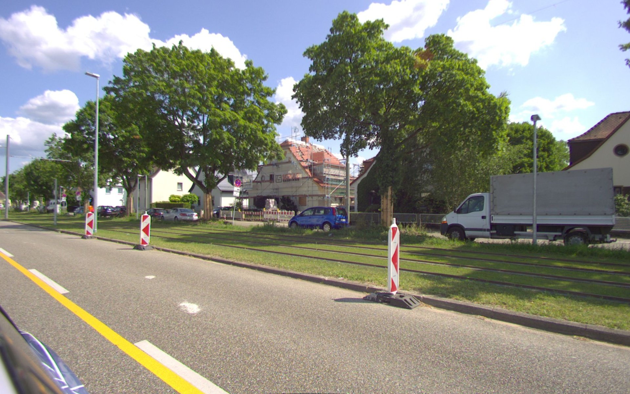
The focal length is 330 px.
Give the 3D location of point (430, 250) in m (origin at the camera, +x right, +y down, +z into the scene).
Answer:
(4.25, 1.86, 11.56)

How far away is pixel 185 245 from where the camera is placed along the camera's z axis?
1267cm

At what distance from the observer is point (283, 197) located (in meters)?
38.9

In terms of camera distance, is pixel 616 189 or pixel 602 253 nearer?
pixel 602 253

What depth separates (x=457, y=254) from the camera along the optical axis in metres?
10.4

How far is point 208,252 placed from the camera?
33.9 ft

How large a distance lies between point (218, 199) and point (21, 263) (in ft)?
140

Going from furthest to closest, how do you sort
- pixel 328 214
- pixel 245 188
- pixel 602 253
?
pixel 245 188, pixel 328 214, pixel 602 253

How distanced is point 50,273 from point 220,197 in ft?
144

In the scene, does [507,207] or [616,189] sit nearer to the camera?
[616,189]

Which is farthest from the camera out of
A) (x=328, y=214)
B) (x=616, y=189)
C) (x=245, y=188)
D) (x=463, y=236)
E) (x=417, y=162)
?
(x=245, y=188)

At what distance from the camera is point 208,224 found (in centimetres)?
2563

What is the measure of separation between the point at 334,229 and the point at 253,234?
4.63m

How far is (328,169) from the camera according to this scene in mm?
35971

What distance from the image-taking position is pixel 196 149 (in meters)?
28.7

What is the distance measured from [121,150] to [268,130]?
2219cm

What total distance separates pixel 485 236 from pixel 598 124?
61.8 feet

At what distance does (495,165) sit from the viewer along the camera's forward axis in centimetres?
2071

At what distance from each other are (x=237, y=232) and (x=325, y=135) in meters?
7.62

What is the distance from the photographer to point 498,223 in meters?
13.0

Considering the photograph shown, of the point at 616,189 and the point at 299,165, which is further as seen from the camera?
the point at 299,165

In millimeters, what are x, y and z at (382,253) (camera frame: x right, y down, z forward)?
(2365, 1831, 10665)

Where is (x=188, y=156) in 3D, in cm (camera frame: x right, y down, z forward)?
(-975, -305, 2628)
